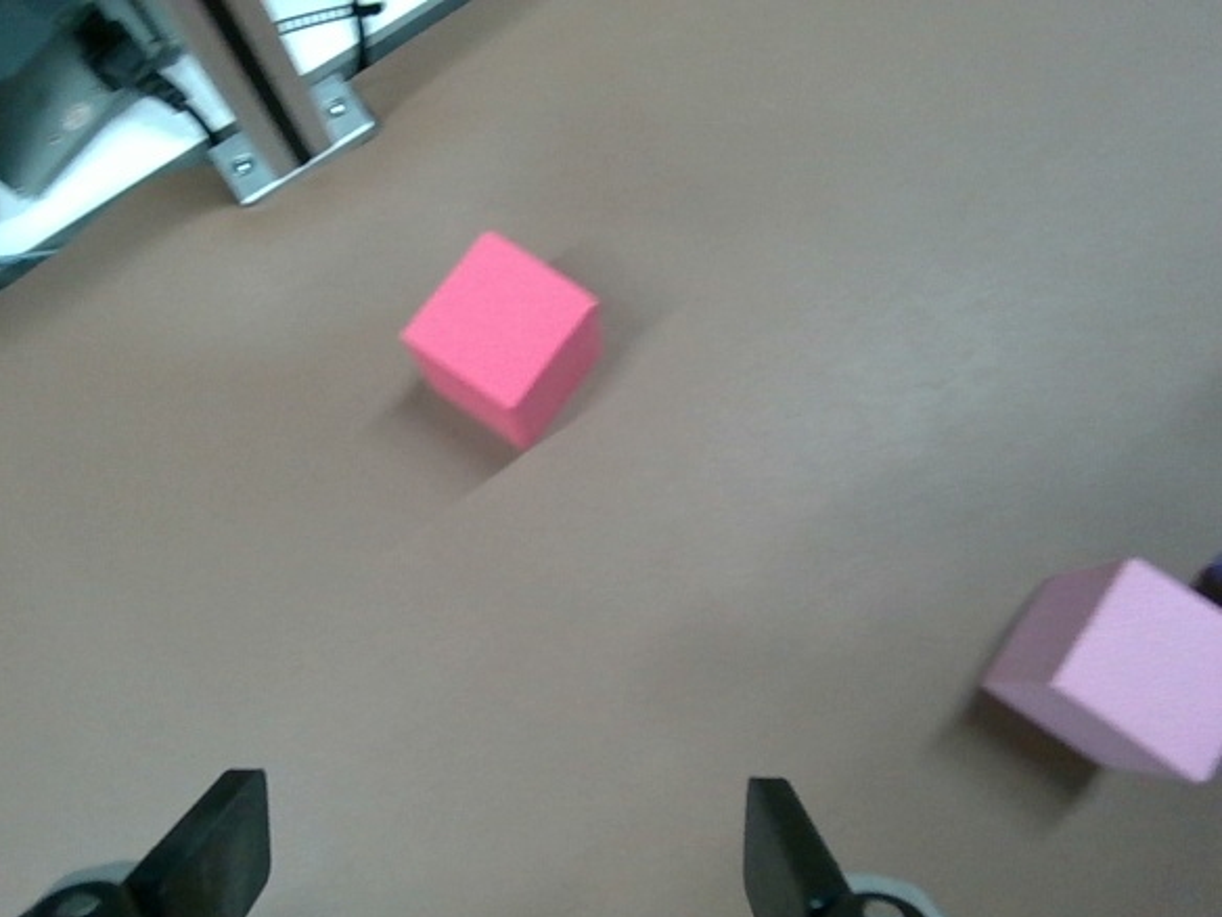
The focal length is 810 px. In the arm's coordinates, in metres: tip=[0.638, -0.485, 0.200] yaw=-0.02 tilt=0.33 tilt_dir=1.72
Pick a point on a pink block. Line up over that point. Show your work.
Pink block: pixel (1112, 658)
Where the gripper would land: (565, 757)
Gap right in the picture ≈ 0.206 m
Gap up in the picture ≈ 0.036 m
Picture right, in the arm's axes = (cos(yaw), sin(yaw)) = (cos(-0.02), sin(-0.02)) = (1.000, -0.020)
Picture up, in the arm's axes = (-sin(yaw), cos(yaw)) = (0.020, 1.000)
Move = gap right × picture right + gap up × picture up = 0.206 × (1.000, -0.020) + 0.036 × (0.020, 1.000) = (0.207, 0.032) m
New position = tip + move = (0.638, -0.485) + (0.207, 0.032) = (0.845, -0.453) m
Length of the move = √(0.207² + 0.032²) = 0.209 m
Lined up before moving (within 0.02 m)? 0.209 ≥ 0.02, so no
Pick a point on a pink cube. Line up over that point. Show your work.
Pink cube: pixel (503, 340)
Where the gripper would land: (565, 757)
Gap right in the picture ≈ -0.019 m
Gap up in the picture ≈ 0.173 m
Picture right, in the arm's axes = (cos(yaw), sin(yaw)) = (cos(-0.02), sin(-0.02)) = (1.000, -0.020)
Picture up, in the arm's axes = (-sin(yaw), cos(yaw)) = (0.020, 1.000)
Move = gap right × picture right + gap up × picture up = -0.019 × (1.000, -0.020) + 0.173 × (0.020, 1.000) = (-0.016, 0.173) m
New position = tip + move = (0.638, -0.485) + (-0.016, 0.173) = (0.622, -0.312) m
Length of the move = √((-0.016)² + 0.173²) = 0.174 m
Lined up before moving (within 0.02 m)? 0.174 ≥ 0.02, so no
